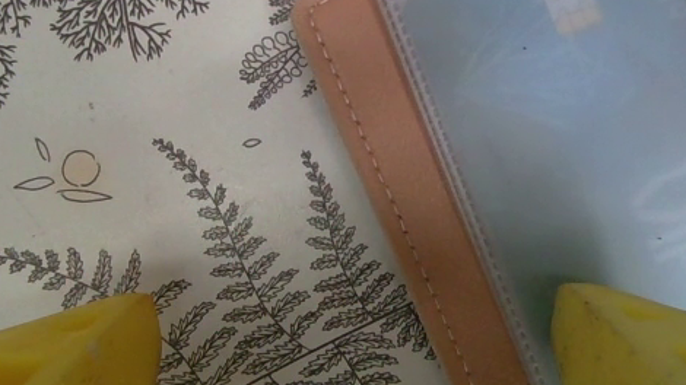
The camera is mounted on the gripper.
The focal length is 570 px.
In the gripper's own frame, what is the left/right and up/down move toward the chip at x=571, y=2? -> right 3.7 centimetres; up 4.6 centimetres
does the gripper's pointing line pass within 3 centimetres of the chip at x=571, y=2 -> nope
